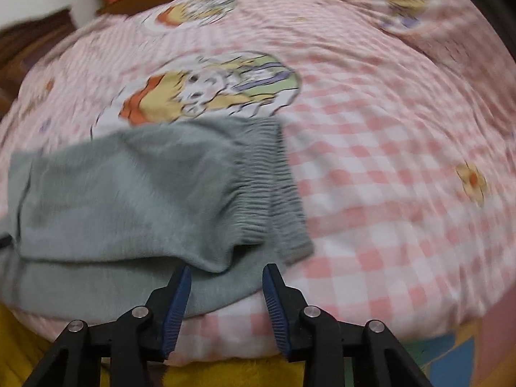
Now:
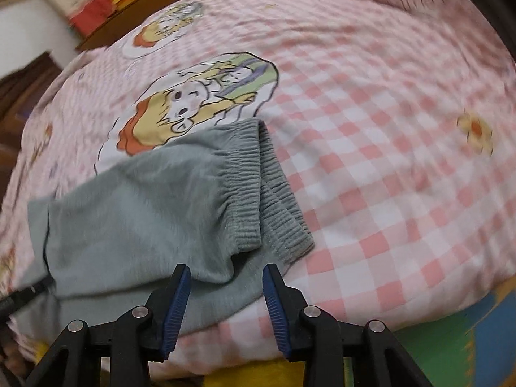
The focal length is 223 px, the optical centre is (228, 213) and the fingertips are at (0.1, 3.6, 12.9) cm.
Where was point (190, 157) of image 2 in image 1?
[205, 140]
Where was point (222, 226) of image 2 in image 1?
[227, 215]
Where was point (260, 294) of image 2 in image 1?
[256, 289]
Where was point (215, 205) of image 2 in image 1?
[224, 192]
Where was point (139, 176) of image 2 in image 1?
[142, 147]
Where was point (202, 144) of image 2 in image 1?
[217, 130]
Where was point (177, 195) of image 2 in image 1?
[183, 175]
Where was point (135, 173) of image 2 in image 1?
[138, 144]
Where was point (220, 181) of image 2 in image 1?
[234, 170]
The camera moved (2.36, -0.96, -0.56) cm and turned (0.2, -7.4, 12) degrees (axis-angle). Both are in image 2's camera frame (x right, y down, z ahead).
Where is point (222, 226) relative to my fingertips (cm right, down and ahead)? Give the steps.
In image 1: (227, 215)
Lens distortion: small
Corrected for the turn = (227, 215) rotated by (-0.2, 7.4, -12) degrees = (256, 213)
Parallax in x = 256 - 222 = 34 px
Pixels from centre = 256 - 228 = 28 px
Depth = (focal length × move right - pixels from centre × move ahead) / parallax = (223 × 2.36 - 28 × (-0.56)) / 34 = (526.28 - (-15.68)) / 34 = 541.96 / 34 = 15.9 cm
Right of the camera = (x - centre x) × depth / focal length = (222 - 228) × 15.9 / 223 = -0.4 cm
Down from the camera = (y - centre y) × depth / focal length = (226 - 213) × 15.9 / 223 = 0.9 cm
From the fingertips = (right, down, depth) - fingertips = (-0.4, 0.9, 15.9) - (0.1, 3.6, 12.9) = (-0.5, -2.7, 3.0) cm
Would the fingertips close on that exact spot? no
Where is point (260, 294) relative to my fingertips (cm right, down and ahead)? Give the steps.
In image 1: (256, 289)
Lens distortion: small
Corrected for the turn = (256, 289) rotated by (-0.2, 7.4, -12) degrees = (302, 281)
Parallax in x = 302 - 260 = 42 px
Pixels from centre = 302 - 228 = 74 px
Depth = (focal length × move right - pixels from centre × move ahead) / parallax = (223 × 2.36 - 74 × (-0.56)) / 42 = (526.28 - (-41.44)) / 42 = 567.72 / 42 = 13.5 cm
Right of the camera ≈ 2.1 cm
Down from the camera ≈ 5.2 cm
From the fingertips = (right, down, depth) - fingertips = (2.1, 5.2, 13.5) - (0.1, 3.6, 12.9) = (2.0, 1.6, 0.6) cm
Would the fingertips close on that exact spot? maybe
